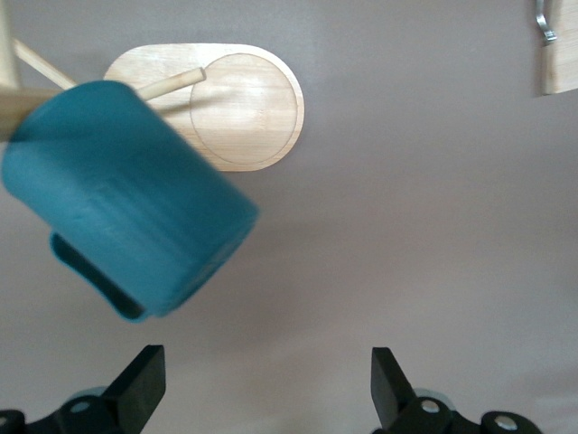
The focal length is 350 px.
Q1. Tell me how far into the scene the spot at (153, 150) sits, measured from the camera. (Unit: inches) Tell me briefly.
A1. Its depth is about 6.2 inches.

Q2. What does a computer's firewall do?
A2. It filters network traffic to block unwanted connections.

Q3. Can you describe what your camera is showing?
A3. A teal mug hangs on a wooden peg of a stand with a rounded base, on a plain grey surface, with two black gripper fingers at the bottom and part of a wooden object with a metal handle at the top right.

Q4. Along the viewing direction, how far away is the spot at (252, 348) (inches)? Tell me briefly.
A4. Depth: 19.7 inches.

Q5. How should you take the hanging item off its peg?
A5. Grip it gently and slide it off the peg's free end.

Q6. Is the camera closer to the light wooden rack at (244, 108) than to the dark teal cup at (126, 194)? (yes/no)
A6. no

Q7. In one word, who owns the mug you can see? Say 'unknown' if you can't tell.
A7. Unknown

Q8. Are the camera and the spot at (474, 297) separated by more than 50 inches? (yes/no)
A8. no

